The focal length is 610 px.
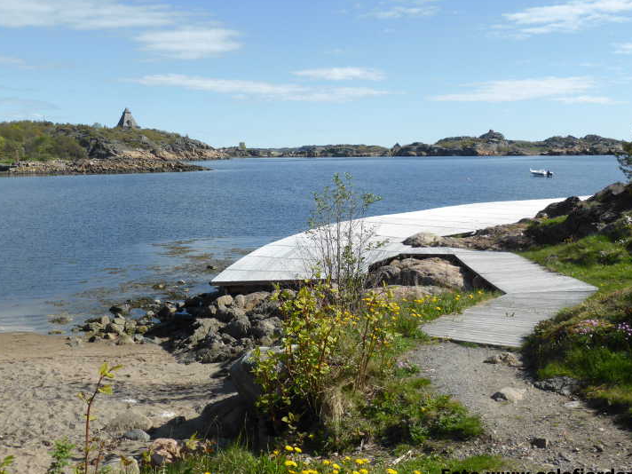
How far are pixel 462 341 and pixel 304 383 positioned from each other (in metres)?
2.96

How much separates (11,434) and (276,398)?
4.28 m

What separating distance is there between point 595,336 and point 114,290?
17.0 metres

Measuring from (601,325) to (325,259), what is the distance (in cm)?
481

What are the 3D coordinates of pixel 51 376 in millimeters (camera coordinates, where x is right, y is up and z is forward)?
(-4844, -2565, 11439)

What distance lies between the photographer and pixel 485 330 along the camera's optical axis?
864 cm

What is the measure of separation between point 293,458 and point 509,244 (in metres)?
11.8

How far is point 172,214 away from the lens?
148 feet

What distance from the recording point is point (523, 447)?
5196 millimetres

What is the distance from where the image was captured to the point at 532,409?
5959 mm

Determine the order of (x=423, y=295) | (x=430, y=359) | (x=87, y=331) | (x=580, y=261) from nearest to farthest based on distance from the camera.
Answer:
(x=430, y=359)
(x=423, y=295)
(x=580, y=261)
(x=87, y=331)

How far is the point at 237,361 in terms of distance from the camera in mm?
7162

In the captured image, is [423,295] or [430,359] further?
[423,295]

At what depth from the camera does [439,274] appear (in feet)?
43.4

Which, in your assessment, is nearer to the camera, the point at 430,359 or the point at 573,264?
the point at 430,359

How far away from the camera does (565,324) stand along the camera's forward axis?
25.1 ft

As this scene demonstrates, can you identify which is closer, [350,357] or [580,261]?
[350,357]

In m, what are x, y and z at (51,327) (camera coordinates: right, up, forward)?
(-7.01, -2.41, 16.48)

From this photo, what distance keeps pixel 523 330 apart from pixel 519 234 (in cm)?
858

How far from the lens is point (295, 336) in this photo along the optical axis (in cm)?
629

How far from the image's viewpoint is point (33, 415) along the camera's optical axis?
8.97 meters

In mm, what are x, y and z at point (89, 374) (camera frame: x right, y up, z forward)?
(-4255, -2574, 11683)

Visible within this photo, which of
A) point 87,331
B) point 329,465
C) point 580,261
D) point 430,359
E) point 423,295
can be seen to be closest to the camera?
point 329,465
